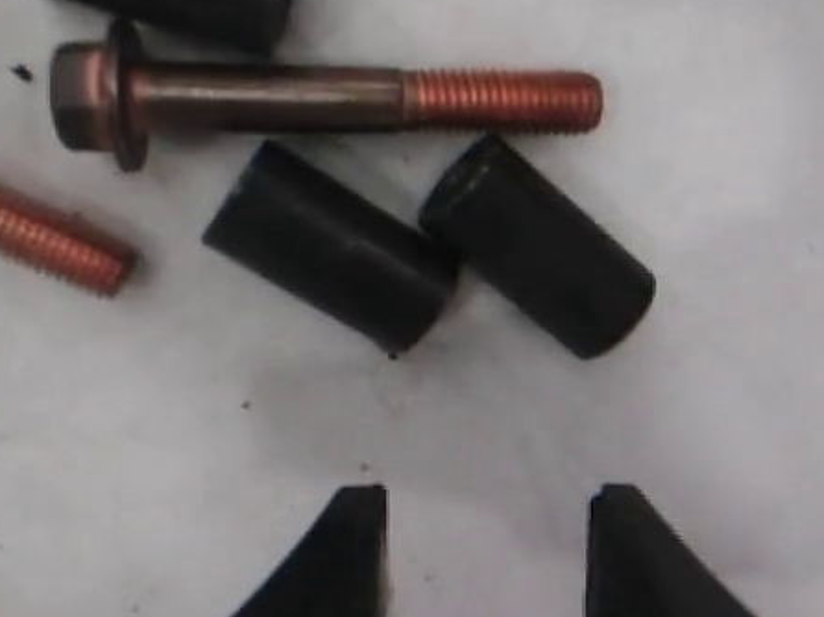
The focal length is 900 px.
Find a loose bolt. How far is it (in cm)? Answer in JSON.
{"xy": [322, 93], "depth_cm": 12.7}
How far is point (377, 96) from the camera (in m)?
0.128
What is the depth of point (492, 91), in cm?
13.0
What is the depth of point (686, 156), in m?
0.147
